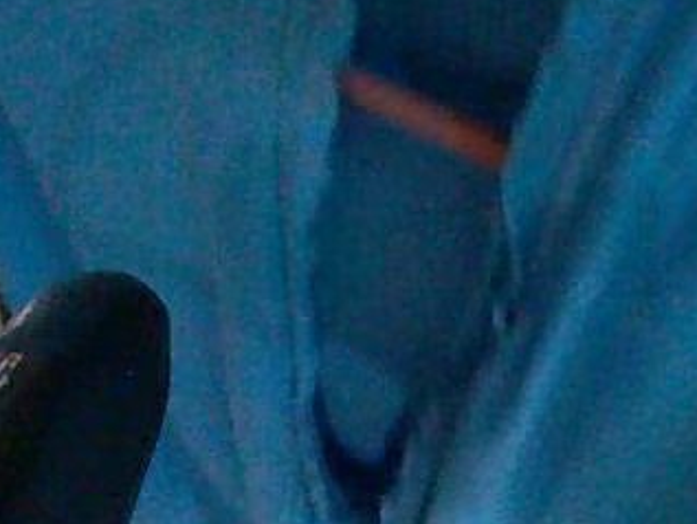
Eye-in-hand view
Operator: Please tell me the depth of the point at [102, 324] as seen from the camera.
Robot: From the lens, the point at [102, 324] is about 8.7 cm away.
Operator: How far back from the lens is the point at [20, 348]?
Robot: Along the camera's viewing axis, the point at [20, 348] is 7.9 cm out.
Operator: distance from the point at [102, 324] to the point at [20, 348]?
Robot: The 3D distance between the point at [102, 324] and the point at [20, 348] comes to 1.0 cm.
